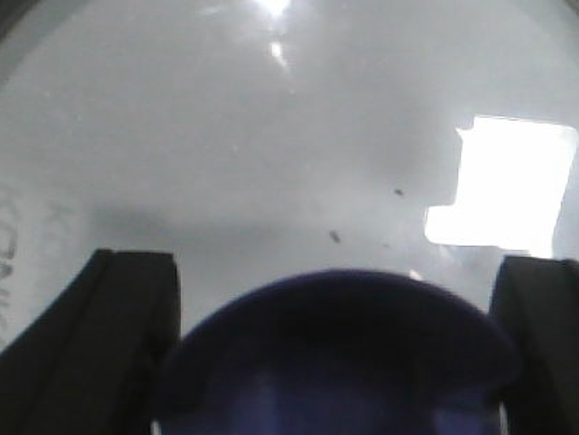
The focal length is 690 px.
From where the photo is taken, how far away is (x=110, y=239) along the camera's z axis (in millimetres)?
153

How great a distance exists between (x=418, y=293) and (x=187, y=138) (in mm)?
70

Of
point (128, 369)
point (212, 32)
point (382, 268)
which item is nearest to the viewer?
point (128, 369)

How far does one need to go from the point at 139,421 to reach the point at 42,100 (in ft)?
0.25

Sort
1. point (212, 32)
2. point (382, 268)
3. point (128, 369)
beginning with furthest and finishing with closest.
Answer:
point (382, 268), point (212, 32), point (128, 369)

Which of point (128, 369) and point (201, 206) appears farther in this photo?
point (201, 206)

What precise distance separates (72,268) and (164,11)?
0.195 feet

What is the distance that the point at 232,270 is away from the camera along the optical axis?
0.518ft

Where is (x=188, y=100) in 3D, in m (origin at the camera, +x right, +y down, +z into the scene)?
(-0.021, -0.024, 0.143)

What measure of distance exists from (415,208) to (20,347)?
9.2 centimetres

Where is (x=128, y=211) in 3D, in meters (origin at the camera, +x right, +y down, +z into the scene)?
(-0.035, -0.002, 0.151)

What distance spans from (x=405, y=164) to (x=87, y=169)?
0.224 ft

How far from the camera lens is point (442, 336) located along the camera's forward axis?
0.314 feet

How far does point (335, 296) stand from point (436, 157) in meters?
0.07

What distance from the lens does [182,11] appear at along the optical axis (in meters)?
0.14

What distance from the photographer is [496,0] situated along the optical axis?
5.41 inches

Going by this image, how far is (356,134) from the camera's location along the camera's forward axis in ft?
0.48

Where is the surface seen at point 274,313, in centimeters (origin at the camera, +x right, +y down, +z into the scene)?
(-0.2, 1.3, 9.7)

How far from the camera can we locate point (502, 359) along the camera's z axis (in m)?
0.09

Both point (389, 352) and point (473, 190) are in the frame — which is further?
point (473, 190)

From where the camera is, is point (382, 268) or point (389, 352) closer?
point (389, 352)

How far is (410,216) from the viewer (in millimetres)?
156

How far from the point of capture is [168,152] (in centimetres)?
14.7
